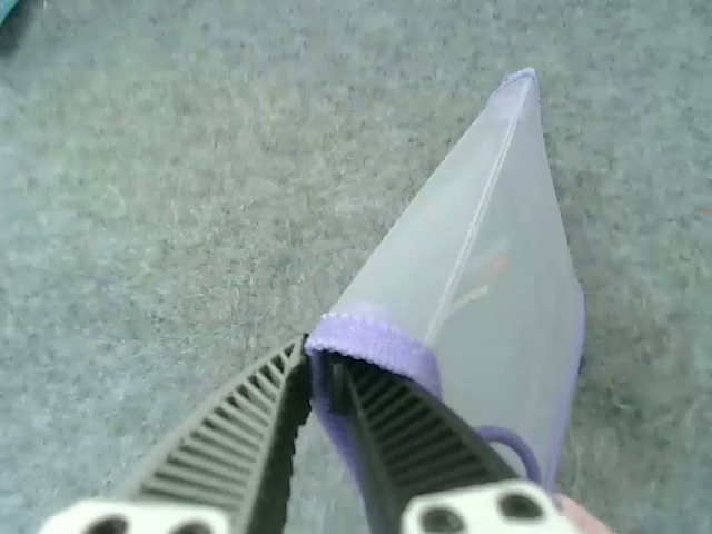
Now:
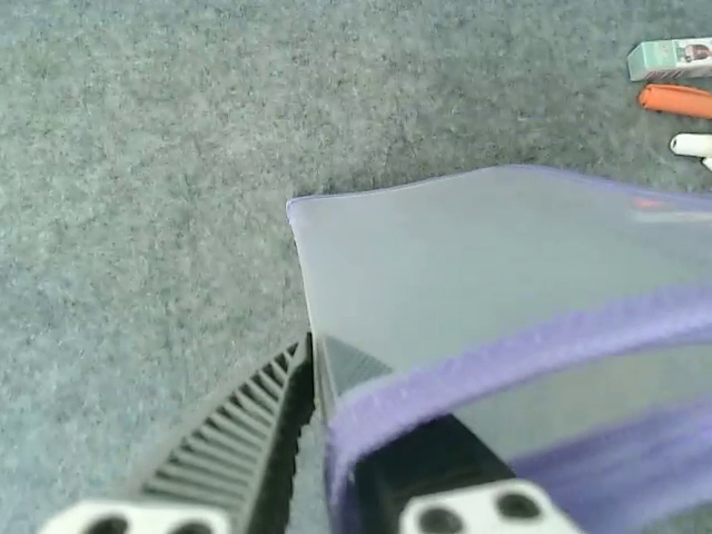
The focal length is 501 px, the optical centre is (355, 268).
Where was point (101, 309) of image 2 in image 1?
[185, 330]
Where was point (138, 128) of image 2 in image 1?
[258, 173]
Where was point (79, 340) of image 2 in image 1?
[156, 356]
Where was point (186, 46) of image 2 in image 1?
[317, 112]
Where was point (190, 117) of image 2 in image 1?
[307, 172]
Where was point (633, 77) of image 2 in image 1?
out of view
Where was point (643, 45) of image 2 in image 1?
out of view
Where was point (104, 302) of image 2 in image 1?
[189, 323]
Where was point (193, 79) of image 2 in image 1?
[316, 141]
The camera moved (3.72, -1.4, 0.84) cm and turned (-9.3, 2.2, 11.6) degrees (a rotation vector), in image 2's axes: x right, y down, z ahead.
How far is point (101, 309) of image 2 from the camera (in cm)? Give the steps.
In image 1: (185, 330)
Lens distortion: small
Without the rotation = (185, 330) rotated by (9.3, -2.2, -11.6) degrees = (173, 284)
Parallax in x = 173 − 101 = 72 px
Pixels from centre = 173 − 355 = -182 px
Depth = (focal length × move right − pixels from centre × move ahead) / parallax = (501 × 3.72 − (-182) × 0.84) / 72 = (1863.72 − (-152.88)) / 72 = 2016.6 / 72 = 28.0 cm
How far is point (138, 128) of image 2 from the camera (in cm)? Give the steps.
In image 1: (258, 173)
Lens distortion: small
Without the rotation = (258, 173) rotated by (9.3, -2.2, -11.6) degrees = (207, 110)
Parallax in x = 207 − 138 = 69 px
Pixels from centre = 207 − 355 = -148 px
Depth = (focal length × move right − pixels from centre × move ahead) / parallax = (501 × 3.72 − (-148) × 0.84) / 69 = (1863.72 − (-124.32)) / 69 = 1988.04 / 69 = 28.8 cm
